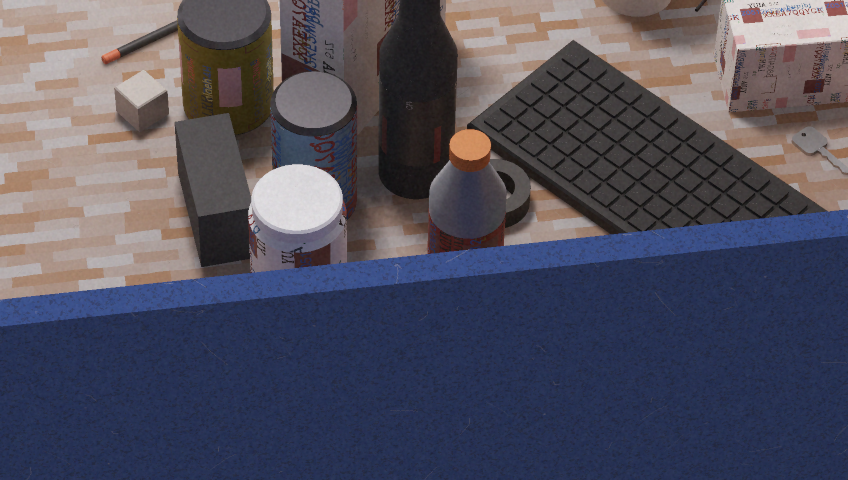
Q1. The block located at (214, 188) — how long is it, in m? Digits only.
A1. 0.12

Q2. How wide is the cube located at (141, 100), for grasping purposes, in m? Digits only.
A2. 0.04

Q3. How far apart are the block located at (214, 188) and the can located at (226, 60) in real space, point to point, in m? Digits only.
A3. 0.11

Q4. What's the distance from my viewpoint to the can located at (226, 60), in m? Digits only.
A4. 2.33

